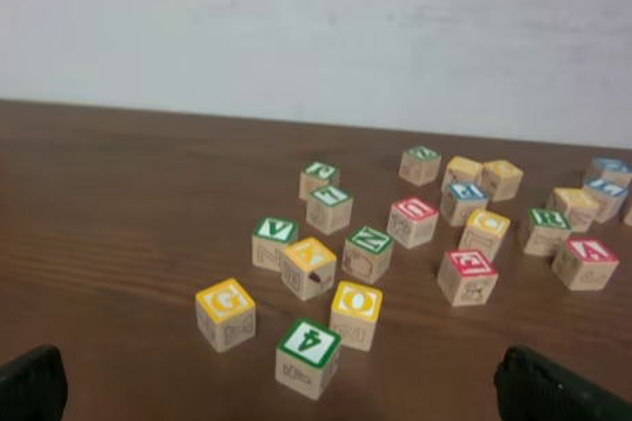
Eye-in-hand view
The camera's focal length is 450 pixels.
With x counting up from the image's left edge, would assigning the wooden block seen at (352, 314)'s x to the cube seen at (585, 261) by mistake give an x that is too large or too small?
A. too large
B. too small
B
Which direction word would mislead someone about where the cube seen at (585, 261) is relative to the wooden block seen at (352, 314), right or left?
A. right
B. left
B
